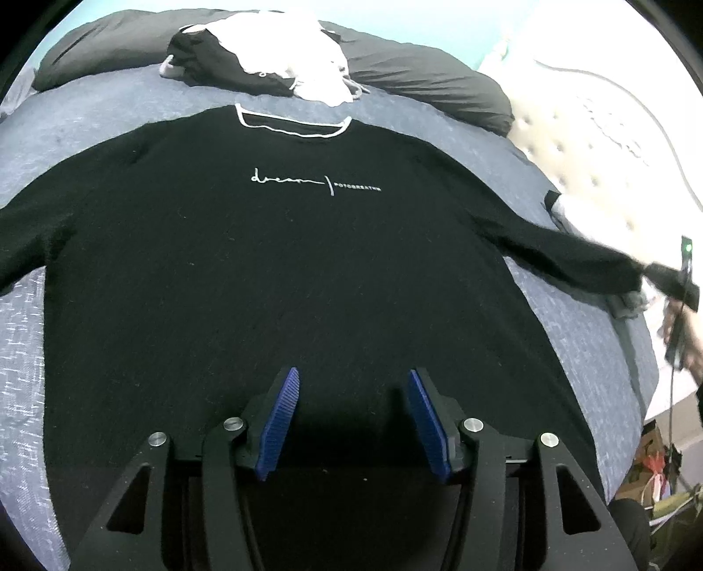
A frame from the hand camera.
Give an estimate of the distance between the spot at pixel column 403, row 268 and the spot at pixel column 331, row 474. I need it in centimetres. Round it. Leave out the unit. 16
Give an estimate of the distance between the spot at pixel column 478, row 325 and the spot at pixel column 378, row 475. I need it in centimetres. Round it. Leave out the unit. 15
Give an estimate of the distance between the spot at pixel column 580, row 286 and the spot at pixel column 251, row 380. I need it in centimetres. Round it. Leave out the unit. 49
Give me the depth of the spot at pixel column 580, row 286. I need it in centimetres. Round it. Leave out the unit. 34
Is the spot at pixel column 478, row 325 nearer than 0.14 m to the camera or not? No
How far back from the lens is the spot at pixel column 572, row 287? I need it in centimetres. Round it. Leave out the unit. 34
